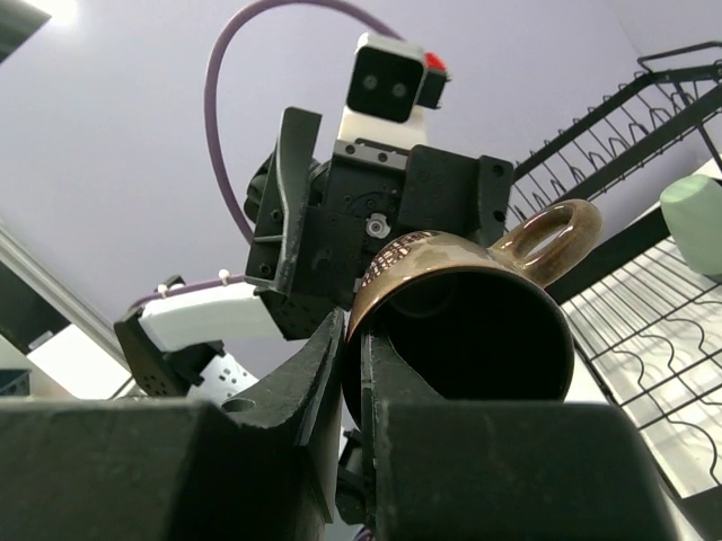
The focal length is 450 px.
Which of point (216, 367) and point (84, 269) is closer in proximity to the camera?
point (216, 367)

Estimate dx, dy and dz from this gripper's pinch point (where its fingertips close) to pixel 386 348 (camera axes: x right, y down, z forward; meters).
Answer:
(0.009, 0.001, -0.040)

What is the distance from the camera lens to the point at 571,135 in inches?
23.77

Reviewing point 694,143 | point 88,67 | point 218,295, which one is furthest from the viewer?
point 694,143

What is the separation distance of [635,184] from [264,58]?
701mm

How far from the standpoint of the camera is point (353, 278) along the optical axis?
10.03 inches

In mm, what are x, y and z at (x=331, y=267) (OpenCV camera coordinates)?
(-22, 0, 255)

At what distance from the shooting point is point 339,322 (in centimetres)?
13.3

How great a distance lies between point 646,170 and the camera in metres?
0.820

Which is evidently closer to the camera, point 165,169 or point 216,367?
point 216,367

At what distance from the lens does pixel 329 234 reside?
25.5 centimetres

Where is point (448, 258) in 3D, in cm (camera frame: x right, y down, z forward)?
(2.2, -0.3, 12.3)

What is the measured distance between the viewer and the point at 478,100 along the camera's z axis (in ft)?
2.483

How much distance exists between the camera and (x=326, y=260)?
0.835ft

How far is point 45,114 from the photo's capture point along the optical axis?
699 mm

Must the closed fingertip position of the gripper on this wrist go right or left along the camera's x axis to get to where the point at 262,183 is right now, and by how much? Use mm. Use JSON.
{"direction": "left", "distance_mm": 73}

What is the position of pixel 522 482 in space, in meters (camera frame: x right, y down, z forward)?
(0.011, 0.015, 0.030)

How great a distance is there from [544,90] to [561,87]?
0.030m

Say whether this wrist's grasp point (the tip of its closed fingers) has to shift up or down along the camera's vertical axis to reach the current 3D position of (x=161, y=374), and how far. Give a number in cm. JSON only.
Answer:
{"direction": "down", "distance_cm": 10.0}

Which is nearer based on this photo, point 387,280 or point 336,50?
point 387,280

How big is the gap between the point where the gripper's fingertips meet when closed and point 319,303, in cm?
21.0

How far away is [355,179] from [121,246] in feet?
2.096

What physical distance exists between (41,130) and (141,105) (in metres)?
0.164

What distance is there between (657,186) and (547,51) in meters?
0.332

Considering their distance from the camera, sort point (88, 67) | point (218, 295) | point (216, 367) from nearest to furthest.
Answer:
point (218, 295)
point (216, 367)
point (88, 67)

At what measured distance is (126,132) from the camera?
71.7cm

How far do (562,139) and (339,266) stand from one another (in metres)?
0.485
